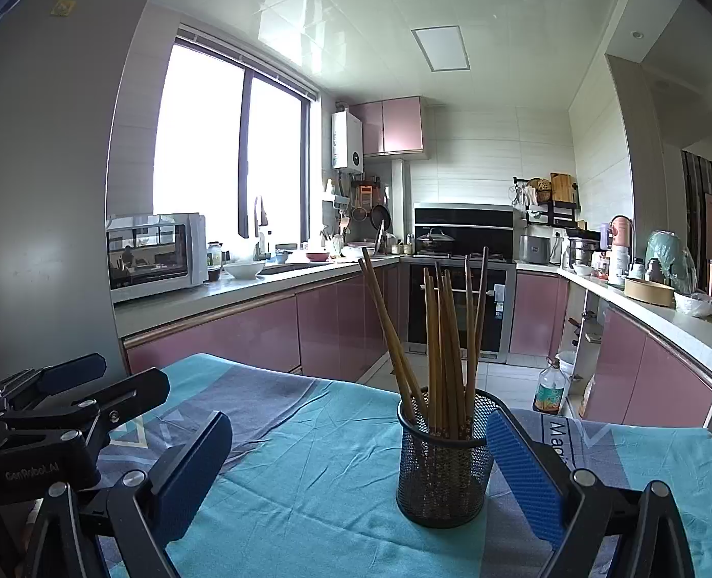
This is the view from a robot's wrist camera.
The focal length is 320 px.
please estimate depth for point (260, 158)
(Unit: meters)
1.995 meters
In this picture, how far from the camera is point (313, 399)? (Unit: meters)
0.414 meters
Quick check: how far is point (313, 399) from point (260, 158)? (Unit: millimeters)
2008 millimeters
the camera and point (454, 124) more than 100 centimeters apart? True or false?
true
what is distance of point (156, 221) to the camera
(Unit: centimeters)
79.9 centimeters
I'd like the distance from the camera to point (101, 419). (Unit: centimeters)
8.2 centimeters
